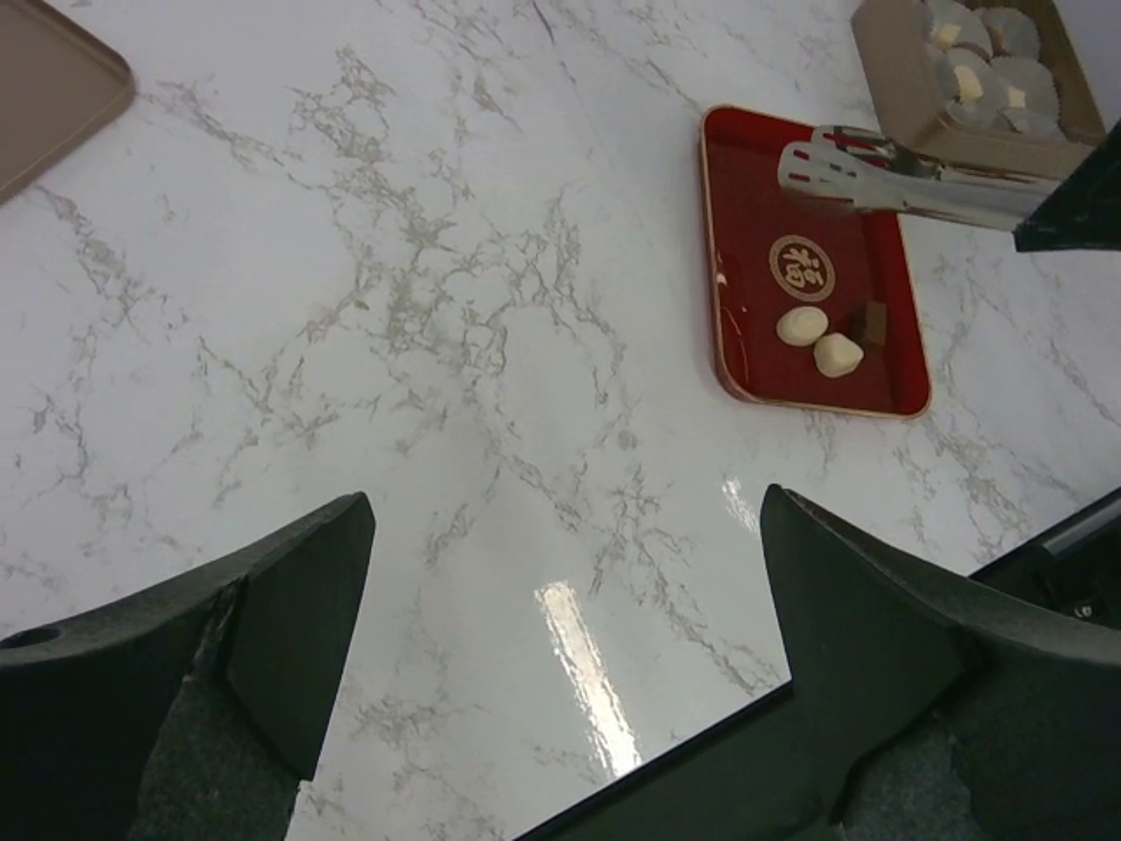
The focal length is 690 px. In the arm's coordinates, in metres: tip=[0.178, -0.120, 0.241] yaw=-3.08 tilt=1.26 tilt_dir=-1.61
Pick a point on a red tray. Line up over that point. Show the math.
Red tray: pixel (761, 232)
Going straight down, the gripper lands at: (443, 611)
Error right in the image: about 0.214 m
Error up in the image: about 0.275 m
Image right, in the arm's axes = (cos(yaw), sin(yaw)) = (cos(-3.08), sin(-3.08)) = (-0.998, -0.062)
Image up, in the arm's axes = (-sin(yaw), cos(yaw)) = (0.062, -0.998)
Move = error right * image right + error up * image up = 0.214 * (-0.998, -0.062) + 0.275 * (0.062, -0.998) = (-0.197, -0.288) m
New position = tip + move = (0.178, -0.120) + (-0.197, -0.288) = (-0.019, -0.408) m
Distance to move = sqrt((-0.197)^2 + (-0.288)^2) = 0.349 m
Lined up already (within 0.02 m)? 0.349 >= 0.02, so no
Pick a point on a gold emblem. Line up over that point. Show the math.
Gold emblem: pixel (803, 272)
Going straight down, the gripper lands at: (443, 611)
Error right in the image: about 0.247 m
Error up in the image: about 0.247 m
Image right, in the arm's axes = (cos(yaw), sin(yaw)) = (cos(-3.08), sin(-3.08)) = (-0.998, -0.062)
Image up, in the arm's axes = (-sin(yaw), cos(yaw)) = (0.062, -0.998)
Move = error right * image right + error up * image up = 0.247 * (-0.998, -0.062) + 0.247 * (0.062, -0.998) = (-0.231, -0.262) m
New position = tip + move = (0.178, -0.120) + (-0.231, -0.262) = (-0.053, -0.382) m
Distance to move = sqrt((-0.231)^2 + (-0.262)^2) = 0.349 m
Lined up already (within 0.02 m)? 0.349 >= 0.02, so no
